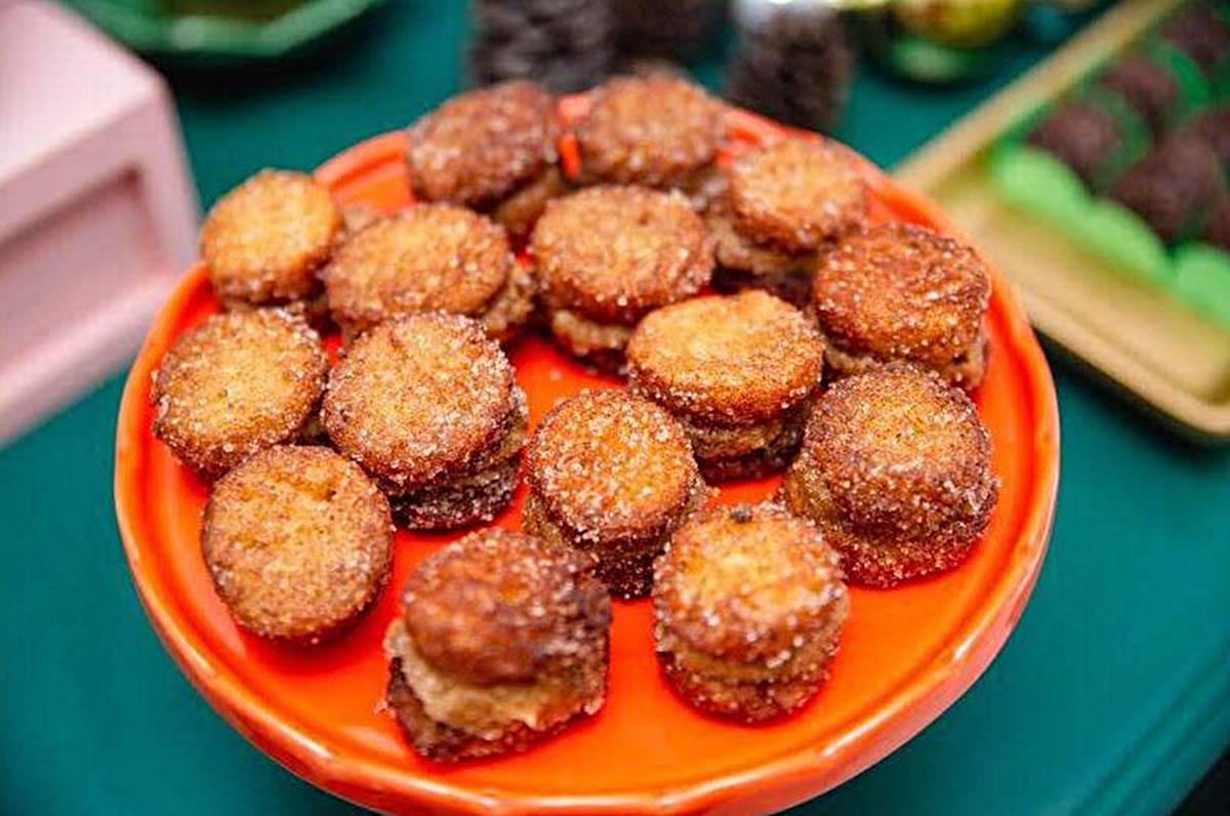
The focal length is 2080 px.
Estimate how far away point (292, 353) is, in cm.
46.2
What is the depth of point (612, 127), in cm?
50.7
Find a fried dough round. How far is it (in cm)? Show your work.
Location: (498, 645)
Edges: (410, 736), (584, 554)
Apparent size = √((584 - 410)² + (736 - 554)²) = 252 px
Actual size ≈ 5.0 cm
Depth = focal length · actual size / apparent size = 2080 · 5.0 / 252 = 41.3 cm
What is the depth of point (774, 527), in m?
0.424
